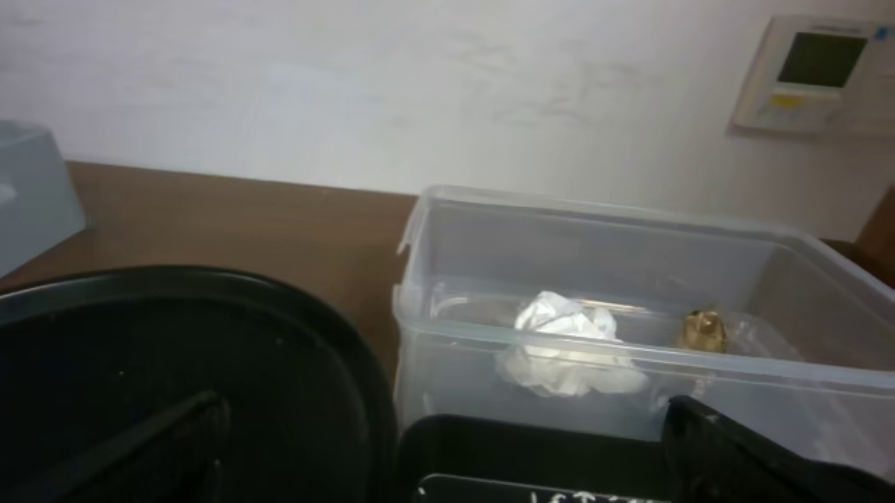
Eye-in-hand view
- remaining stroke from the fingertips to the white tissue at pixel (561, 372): 4.5 inches
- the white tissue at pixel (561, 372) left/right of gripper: right
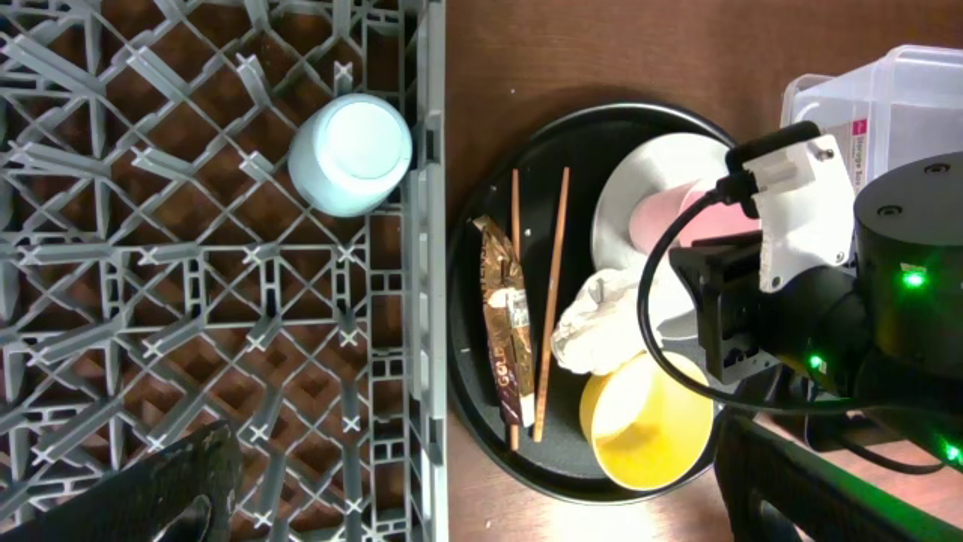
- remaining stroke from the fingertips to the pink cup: 9.4 inches
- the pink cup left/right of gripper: right
